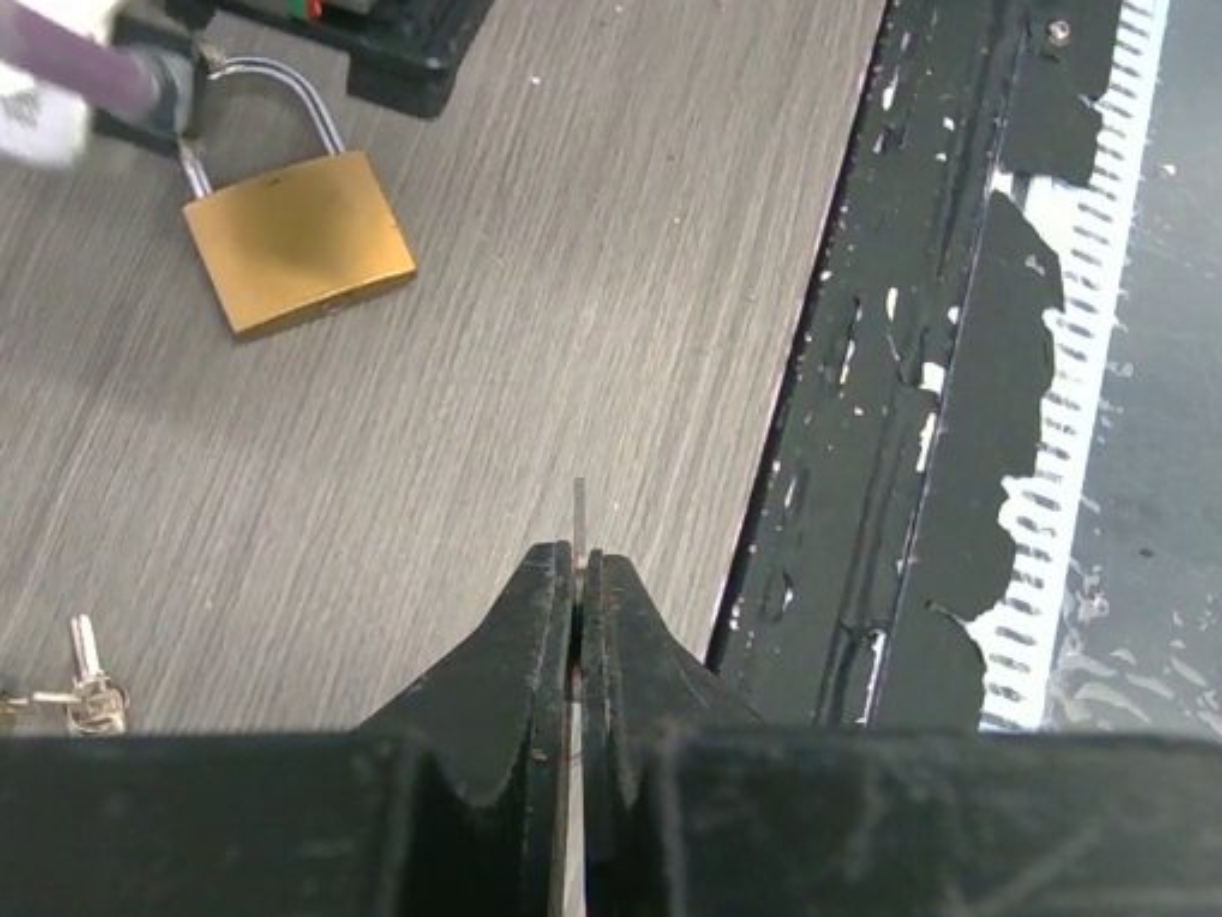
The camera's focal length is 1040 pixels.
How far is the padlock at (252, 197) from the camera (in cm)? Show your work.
Actual span ~ 6.4 cm
Edges: (187, 226), (359, 152)
Span in pixels = sqrt((359 - 187)**2 + (226 - 152)**2) = 187 px
Depth = focal length * actual span / span in pixels = 1040 * 6.4 / 187 = 35.6 cm
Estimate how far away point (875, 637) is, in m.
0.383
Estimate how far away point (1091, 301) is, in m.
0.433
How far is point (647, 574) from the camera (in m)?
0.373
